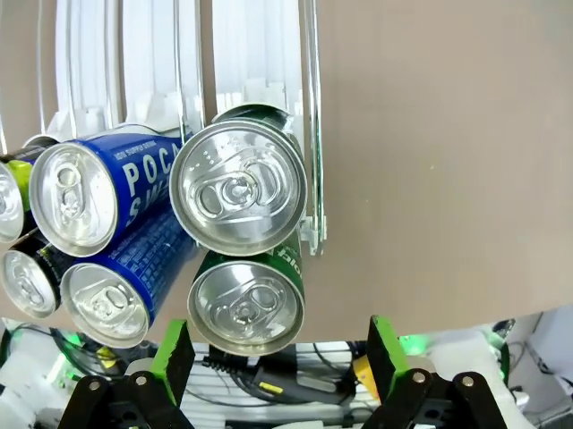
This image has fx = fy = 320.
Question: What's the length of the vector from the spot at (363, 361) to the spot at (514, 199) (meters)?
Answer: around 0.330 meters

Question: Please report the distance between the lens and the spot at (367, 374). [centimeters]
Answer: around 45.2 centimeters

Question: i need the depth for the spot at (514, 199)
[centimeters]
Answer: around 26.5 centimeters

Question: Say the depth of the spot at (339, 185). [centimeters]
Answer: around 26.2 centimeters

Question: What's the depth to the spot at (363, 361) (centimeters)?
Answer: around 46.9 centimeters

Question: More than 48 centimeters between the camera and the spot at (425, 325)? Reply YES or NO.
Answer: NO

